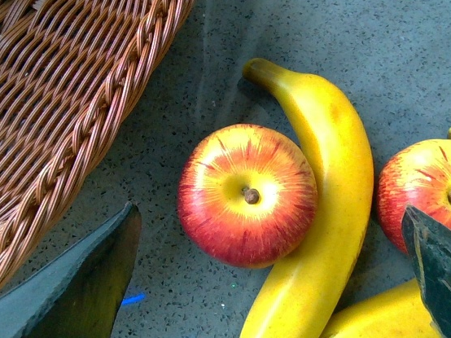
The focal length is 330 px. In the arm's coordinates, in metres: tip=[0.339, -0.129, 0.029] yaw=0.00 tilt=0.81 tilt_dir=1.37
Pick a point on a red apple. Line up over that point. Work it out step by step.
Red apple: pixel (248, 201)
Spot straight below the gripper: (235, 220)
Gap right in the picture ≈ 0.006 m
Gap up in the picture ≈ 0.008 m
Picture right, in the arm's axes = (cos(yaw), sin(yaw)) = (cos(0.00), sin(0.00)) = (1.000, 0.000)
Picture up, in the arm's axes = (-sin(yaw), cos(yaw)) = (0.000, 1.000)
Move = gap right × picture right + gap up × picture up = 0.006 × (1.000, 0.000) + 0.008 × (0.000, 1.000) = (0.006, 0.008) m
Target = tip + move = (0.339, -0.129) + (0.006, 0.008) = (0.345, -0.121) m
Length of the move = √(0.006² + 0.008²) = 0.010 m
Lined up before moving (within 0.02 m)? 0.010 < 0.02, so yes
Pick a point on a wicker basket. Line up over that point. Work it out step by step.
Wicker basket: pixel (80, 22)
Spot straight below the gripper: (235, 220)
Gap right in the picture ≈ -0.093 m
Gap up in the picture ≈ 0.120 m
Picture right, in the arm's axes = (cos(yaw), sin(yaw)) = (cos(0.00), sin(0.00)) = (1.000, 0.000)
Picture up, in the arm's axes = (-sin(yaw), cos(yaw)) = (0.000, 1.000)
Move = gap right × picture right + gap up × picture up = -0.093 × (1.000, 0.000) + 0.120 × (0.000, 1.000) = (-0.093, 0.120) m
Target = tip + move = (0.339, -0.129) + (-0.093, 0.120) = (0.246, -0.009) m
Length of the move = √((-0.093)² + 0.120²) = 0.152 m
Lined up before moving (within 0.02 m)? 0.152 ≥ 0.02, so no
